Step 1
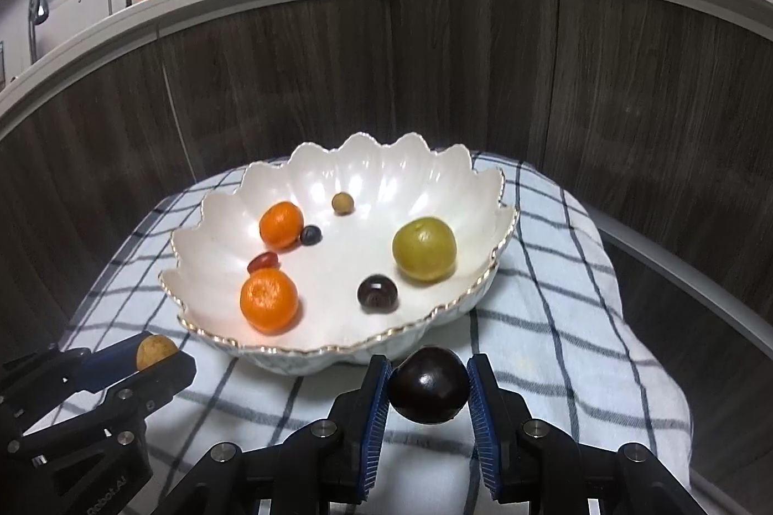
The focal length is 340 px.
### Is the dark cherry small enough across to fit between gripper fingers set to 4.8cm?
Yes.

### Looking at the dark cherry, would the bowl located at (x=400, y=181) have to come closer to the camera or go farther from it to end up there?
closer

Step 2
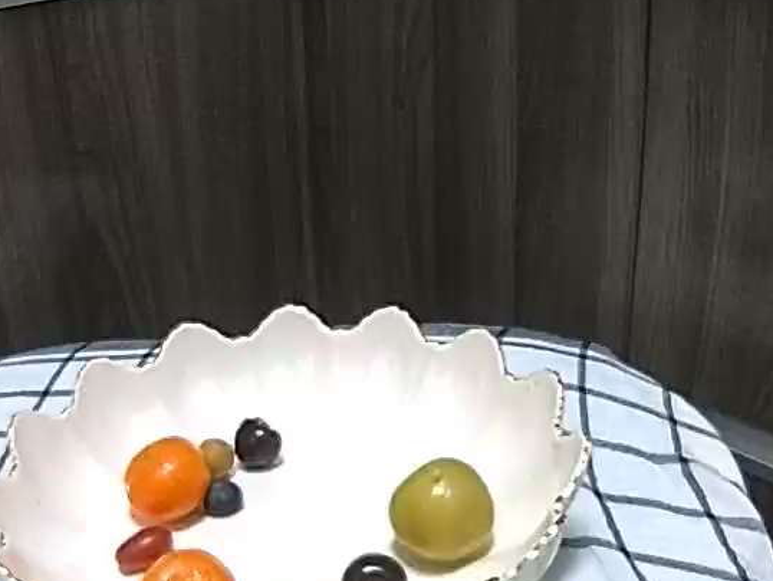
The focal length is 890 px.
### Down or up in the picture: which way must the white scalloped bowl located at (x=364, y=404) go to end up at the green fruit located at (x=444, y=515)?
down

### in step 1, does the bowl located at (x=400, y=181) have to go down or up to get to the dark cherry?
down

